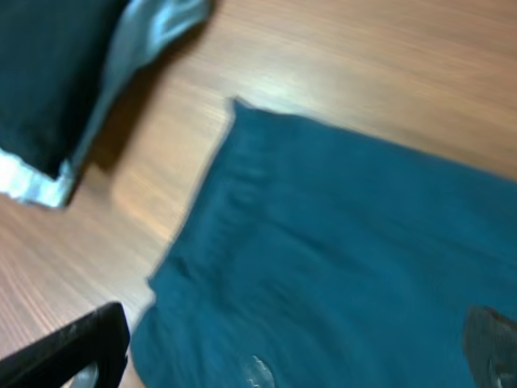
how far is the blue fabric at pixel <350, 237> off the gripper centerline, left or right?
right: 31 mm
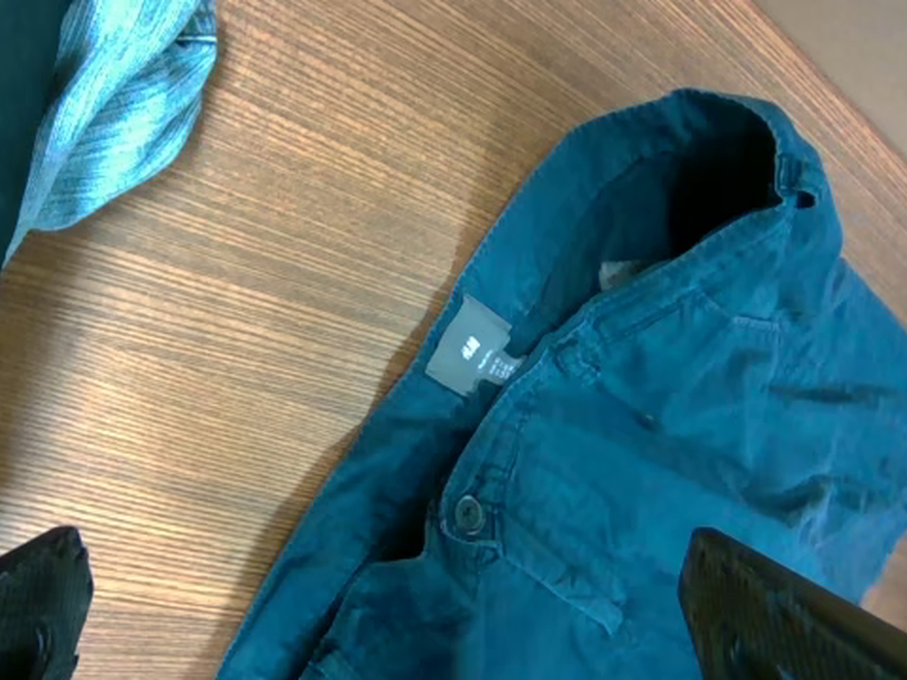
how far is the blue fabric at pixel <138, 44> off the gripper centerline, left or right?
left: 72 mm
